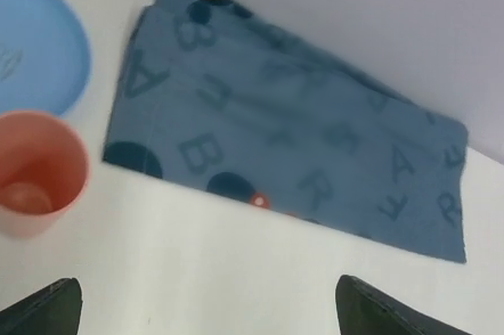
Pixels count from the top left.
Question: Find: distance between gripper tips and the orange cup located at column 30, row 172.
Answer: ~0.342 m

